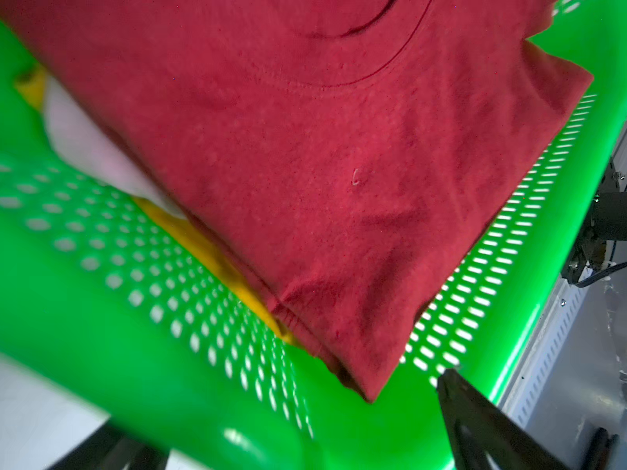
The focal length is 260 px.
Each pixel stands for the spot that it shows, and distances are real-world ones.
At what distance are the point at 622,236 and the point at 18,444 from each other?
578 millimetres

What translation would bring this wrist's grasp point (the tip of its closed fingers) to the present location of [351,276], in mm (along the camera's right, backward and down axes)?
(20, -49, -28)

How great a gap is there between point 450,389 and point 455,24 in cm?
19.7

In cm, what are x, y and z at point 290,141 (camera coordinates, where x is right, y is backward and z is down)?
(-1.2, -13.1, -4.3)

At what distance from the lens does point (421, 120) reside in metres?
0.165

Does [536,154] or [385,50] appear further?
[536,154]

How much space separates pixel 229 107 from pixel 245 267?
0.069 m

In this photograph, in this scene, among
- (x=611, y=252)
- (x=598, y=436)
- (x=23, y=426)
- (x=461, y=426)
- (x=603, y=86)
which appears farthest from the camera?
(x=598, y=436)

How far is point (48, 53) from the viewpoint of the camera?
90mm

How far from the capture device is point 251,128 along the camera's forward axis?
0.401ft

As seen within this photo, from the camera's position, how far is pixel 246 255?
0.123 metres

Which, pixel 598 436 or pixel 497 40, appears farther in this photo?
pixel 598 436

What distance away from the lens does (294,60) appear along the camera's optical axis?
12.8 cm

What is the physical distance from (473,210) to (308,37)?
14.0cm

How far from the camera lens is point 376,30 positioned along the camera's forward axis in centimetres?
14.4

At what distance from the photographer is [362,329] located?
14.2cm

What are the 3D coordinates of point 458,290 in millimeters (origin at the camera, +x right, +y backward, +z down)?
(94, -172, 34)

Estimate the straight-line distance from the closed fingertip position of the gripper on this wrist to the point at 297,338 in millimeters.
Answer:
48

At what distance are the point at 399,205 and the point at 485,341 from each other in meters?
0.087

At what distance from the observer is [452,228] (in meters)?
0.165

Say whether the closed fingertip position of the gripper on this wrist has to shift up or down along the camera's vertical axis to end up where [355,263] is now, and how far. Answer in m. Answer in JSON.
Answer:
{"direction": "up", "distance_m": 0.034}

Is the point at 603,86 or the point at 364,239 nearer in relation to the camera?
the point at 364,239

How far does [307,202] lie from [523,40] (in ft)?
0.716

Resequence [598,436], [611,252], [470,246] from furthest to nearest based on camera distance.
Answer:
1. [598,436]
2. [611,252]
3. [470,246]

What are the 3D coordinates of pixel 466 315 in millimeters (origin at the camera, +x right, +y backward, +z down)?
(94, -162, 46)

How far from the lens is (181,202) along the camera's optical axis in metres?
0.112

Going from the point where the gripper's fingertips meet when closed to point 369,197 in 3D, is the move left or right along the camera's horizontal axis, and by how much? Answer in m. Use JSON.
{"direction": "right", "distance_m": 0.032}
